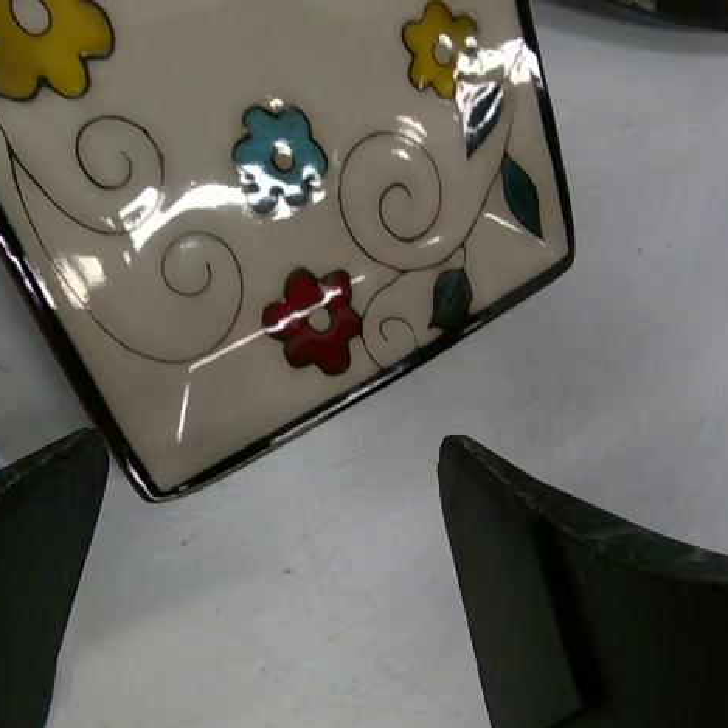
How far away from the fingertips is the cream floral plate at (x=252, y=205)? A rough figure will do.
~4in.
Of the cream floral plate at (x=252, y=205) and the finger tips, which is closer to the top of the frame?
The cream floral plate at (x=252, y=205).
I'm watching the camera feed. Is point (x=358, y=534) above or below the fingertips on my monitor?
Below.
